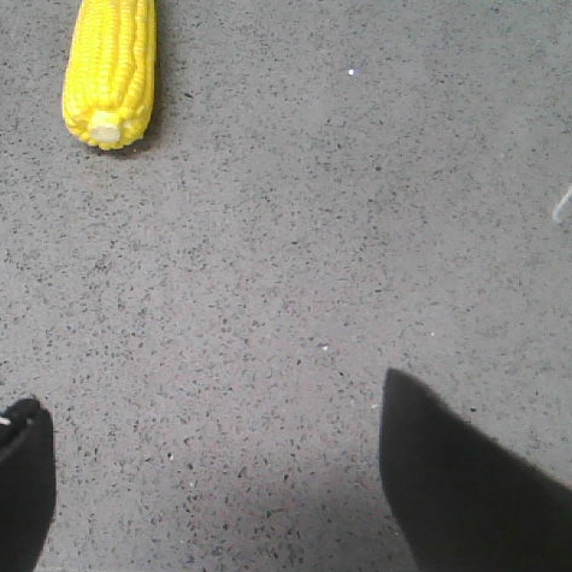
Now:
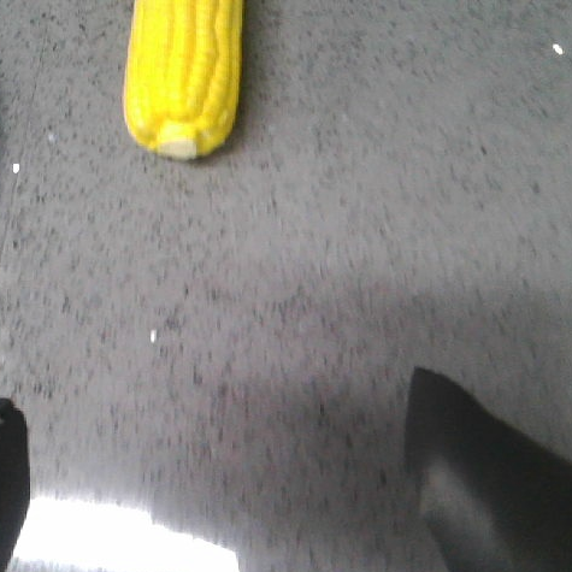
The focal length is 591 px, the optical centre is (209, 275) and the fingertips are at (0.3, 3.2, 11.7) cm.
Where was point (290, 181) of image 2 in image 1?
[195, 167]
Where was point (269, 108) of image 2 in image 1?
[178, 121]
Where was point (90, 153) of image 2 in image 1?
[33, 152]
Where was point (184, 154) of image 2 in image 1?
[111, 138]
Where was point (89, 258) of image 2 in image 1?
[29, 223]
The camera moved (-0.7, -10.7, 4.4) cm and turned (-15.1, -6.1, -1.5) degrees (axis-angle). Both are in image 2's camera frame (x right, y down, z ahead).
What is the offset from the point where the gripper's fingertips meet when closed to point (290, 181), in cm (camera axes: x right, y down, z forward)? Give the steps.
Same point in image 1: (195, 167)
Lens distortion: small
With the camera's turn undone = (195, 167) rotated by (15.1, 6.1, 1.5) degrees = (265, -7)
Shift in y = -7 - 181 = -188 px
Pixels from centre = -7 - 275 = -282 px
Depth = (focal length · move down - pixels from centre · move ahead) / shift = (591 · (-10.7) - (-282) · 4.4) / (-188) = (-6323.7 - (-1240.8)) / (-188) = -5082.9 / (-188) = 27.0 cm
Right of the camera = (x - centre x) · depth / focal length = (290 - 209) · 27.0 / 591 = 3.7 cm
Down from the camera = (y - centre y) · depth / focal length = (181 - 275) · 27.0 / 591 = -4.3 cm
Offset = (right, down, depth) - fingertips = (3.7, -4.3, 27.0) - (0.3, 3.2, 11.7) = (3.4, -7.5, 15.3) cm
Between the fingers? no
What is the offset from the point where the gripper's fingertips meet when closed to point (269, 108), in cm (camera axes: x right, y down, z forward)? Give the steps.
Same point in image 1: (178, 121)
Lens distortion: small
With the camera's turn undone = (178, 121) rotated by (15.1, 6.1, 1.5) degrees = (248, -62)
Shift in y = -62 - 108 = -170 px
Pixels from centre = -62 - 275 = -337 px
Depth = (focal length · move down - pixels from centre · move ahead) / shift = (591 · (-10.7) - (-337) · 4.4) / (-170) = (-6323.7 - (-1482.8)) / (-170) = -4840.9 / (-170) = 28.5 cm
Right of the camera = (x - centre x) · depth / focal length = (269 - 209) · 28.5 / 591 = 2.9 cm
Down from the camera = (y - centre y) · depth / focal length = (108 - 275) · 28.5 / 591 = -8.1 cm
Offset = (right, down, depth) - fingertips = (2.9, -8.1, 28.5) - (0.3, 3.2, 11.7) = (2.6, -11.3, 16.8) cm
Between the fingers? no
